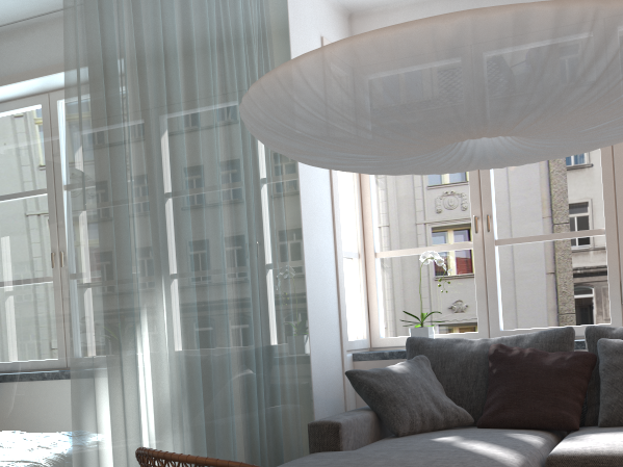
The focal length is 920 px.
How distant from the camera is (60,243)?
9.06 feet

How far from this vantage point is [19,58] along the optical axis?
106 inches

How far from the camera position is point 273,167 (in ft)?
14.3

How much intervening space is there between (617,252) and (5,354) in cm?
351

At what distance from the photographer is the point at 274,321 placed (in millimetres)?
4176

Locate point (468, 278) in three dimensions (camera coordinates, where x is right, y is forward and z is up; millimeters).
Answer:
(10435, 62562, -3053)

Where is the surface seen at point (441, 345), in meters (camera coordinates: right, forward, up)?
(0.65, 4.66, -0.57)

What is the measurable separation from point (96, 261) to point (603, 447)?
80.7 inches

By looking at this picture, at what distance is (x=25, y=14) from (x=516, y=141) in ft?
5.02

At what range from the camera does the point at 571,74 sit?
7.65ft

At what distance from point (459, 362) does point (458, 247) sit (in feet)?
3.08

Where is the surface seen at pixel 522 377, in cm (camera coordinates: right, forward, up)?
(97, 429, -66)

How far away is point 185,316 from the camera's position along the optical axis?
3423mm

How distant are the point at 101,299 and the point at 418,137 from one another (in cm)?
111

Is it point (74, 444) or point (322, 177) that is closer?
point (74, 444)

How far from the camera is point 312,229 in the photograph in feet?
15.6

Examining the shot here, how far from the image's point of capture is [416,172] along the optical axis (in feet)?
10.4

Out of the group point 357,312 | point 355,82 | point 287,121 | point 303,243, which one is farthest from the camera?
point 357,312

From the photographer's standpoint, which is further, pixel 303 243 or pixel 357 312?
pixel 357 312

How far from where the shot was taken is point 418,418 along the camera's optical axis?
4.19 m

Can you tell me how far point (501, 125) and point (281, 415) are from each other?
2.03 m

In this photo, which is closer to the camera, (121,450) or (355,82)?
(355,82)

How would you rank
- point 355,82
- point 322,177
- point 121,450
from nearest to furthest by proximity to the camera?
1. point 355,82
2. point 121,450
3. point 322,177
